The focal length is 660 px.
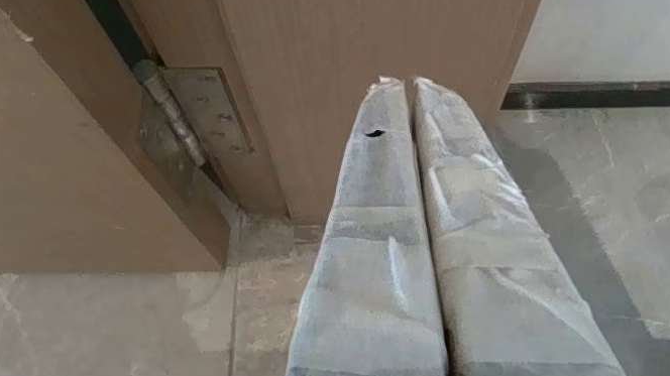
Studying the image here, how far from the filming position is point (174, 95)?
516 mm

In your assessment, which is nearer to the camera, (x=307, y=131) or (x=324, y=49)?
(x=324, y=49)

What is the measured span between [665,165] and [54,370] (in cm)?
74.2

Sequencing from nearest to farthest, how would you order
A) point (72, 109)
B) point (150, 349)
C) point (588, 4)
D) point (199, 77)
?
1. point (72, 109)
2. point (199, 77)
3. point (588, 4)
4. point (150, 349)

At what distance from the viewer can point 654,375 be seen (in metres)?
0.709

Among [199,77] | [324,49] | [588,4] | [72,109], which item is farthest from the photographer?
[588,4]

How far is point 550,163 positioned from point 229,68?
476 millimetres

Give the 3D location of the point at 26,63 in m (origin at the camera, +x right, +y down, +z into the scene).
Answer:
(-0.157, -0.064, 0.333)

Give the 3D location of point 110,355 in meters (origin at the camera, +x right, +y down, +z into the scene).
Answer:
(-0.242, 0.180, 0.731)

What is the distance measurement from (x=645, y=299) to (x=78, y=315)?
2.073 ft

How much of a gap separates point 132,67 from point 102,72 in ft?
0.176

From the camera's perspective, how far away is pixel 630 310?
73.3cm

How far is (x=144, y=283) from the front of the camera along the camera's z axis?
75.6 cm

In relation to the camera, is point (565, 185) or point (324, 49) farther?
point (565, 185)

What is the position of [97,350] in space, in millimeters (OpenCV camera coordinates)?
(-257, 175, 733)

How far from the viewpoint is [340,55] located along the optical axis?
17.01 inches

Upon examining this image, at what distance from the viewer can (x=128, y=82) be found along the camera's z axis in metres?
0.442

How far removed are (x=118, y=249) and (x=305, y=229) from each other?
0.704ft

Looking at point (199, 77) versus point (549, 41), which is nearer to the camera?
point (199, 77)

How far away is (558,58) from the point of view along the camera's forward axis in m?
0.742

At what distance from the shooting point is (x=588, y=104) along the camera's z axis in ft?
2.693

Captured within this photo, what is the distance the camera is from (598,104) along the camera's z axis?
0.820 metres

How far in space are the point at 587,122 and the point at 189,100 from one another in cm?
52.4
